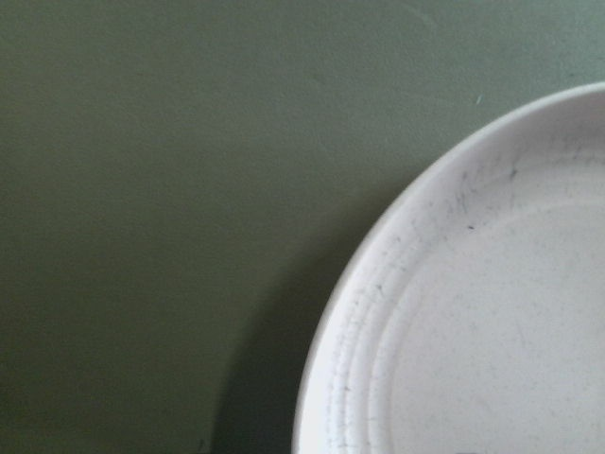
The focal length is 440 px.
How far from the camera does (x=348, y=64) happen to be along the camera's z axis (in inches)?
6.00

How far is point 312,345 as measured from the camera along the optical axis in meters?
0.16

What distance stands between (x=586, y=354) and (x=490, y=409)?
43 mm

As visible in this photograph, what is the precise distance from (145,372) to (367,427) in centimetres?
7.9

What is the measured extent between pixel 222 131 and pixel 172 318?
0.215 ft

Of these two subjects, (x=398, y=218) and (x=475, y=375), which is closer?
(x=398, y=218)

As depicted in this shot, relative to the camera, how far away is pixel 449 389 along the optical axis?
15.9 centimetres

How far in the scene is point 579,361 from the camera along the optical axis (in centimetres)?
16.6

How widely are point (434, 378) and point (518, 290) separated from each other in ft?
0.15

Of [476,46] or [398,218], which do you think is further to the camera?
[476,46]

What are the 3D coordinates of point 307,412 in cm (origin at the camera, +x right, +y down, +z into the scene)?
(0.1, 5.4, 13.0)

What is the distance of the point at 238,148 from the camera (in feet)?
0.49

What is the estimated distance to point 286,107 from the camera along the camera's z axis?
15.0 cm

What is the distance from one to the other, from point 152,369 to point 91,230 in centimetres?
5.1

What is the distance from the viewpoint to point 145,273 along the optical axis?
5.81 inches

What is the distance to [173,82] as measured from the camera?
0.14 metres

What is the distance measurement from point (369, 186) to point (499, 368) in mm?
83

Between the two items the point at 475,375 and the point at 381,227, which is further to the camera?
the point at 475,375

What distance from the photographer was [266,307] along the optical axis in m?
0.15

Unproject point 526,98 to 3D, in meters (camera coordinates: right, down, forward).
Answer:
(0.083, -0.049, 0.164)

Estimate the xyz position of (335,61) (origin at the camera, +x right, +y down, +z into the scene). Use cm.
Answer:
(1.1, -5.8, 15.2)
